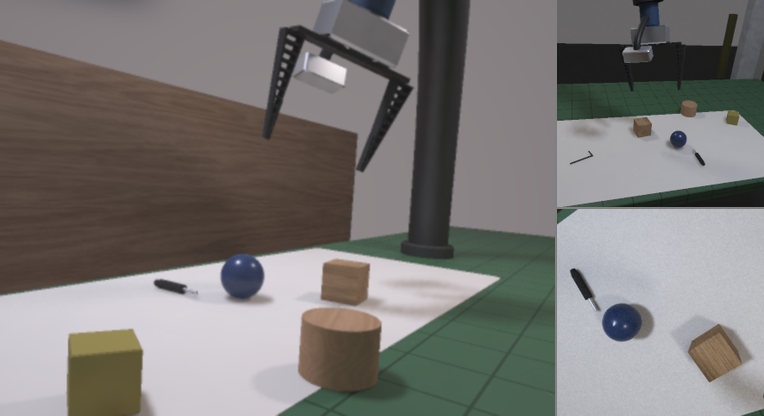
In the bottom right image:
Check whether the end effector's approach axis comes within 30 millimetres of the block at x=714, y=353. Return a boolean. false
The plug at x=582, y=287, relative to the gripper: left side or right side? Left, I think.
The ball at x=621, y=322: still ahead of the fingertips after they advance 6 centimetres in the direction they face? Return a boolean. true
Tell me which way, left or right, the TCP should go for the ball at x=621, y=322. Left.
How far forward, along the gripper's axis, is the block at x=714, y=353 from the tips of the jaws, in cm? Roughly 9.1 centimetres.
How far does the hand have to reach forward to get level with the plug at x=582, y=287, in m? 0.162 metres from the fingertips.
